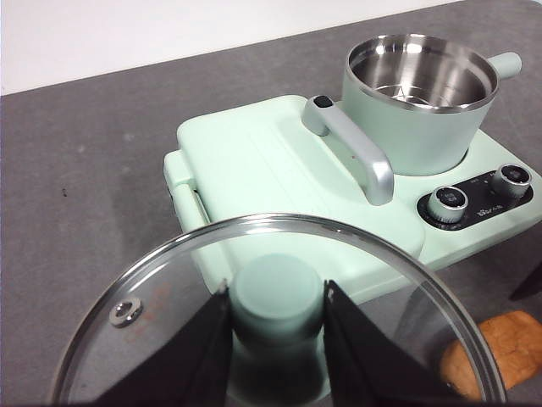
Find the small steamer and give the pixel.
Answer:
(419, 102)

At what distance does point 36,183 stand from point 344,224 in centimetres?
44.2

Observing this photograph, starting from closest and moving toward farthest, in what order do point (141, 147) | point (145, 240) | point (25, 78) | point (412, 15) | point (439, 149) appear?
point (439, 149) < point (145, 240) < point (141, 147) < point (25, 78) < point (412, 15)

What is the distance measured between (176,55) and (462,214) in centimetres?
57.1

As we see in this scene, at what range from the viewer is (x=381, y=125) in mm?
385

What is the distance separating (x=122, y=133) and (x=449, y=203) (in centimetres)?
44.3

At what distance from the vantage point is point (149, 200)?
46.8cm

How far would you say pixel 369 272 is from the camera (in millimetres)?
189

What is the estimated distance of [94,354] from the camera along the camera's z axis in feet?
0.496

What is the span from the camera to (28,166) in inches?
19.91

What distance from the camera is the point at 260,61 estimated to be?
2.324 ft

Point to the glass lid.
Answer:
(170,281)

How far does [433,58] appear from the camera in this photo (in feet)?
1.506

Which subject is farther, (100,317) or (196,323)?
(100,317)

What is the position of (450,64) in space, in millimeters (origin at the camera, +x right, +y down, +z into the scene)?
(201, -162, 449)

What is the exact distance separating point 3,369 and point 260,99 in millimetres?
474

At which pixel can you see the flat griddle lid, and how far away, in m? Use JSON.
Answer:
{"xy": [255, 170], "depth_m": 0.376}

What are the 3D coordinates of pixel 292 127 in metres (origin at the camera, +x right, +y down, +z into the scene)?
(0.017, -0.084, 0.422)

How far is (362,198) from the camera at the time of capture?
0.350 metres

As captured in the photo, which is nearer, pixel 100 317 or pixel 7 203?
pixel 100 317
